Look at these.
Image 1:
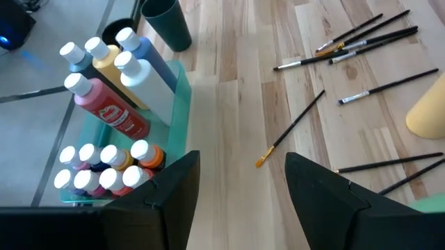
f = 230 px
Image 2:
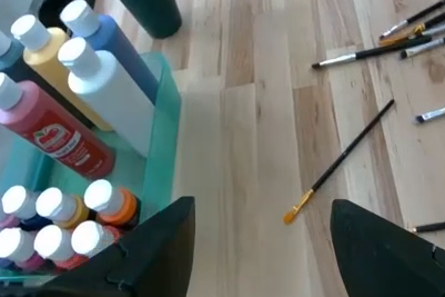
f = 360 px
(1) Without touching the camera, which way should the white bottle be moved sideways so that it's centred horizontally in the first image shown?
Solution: right
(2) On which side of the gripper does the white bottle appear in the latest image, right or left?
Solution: left
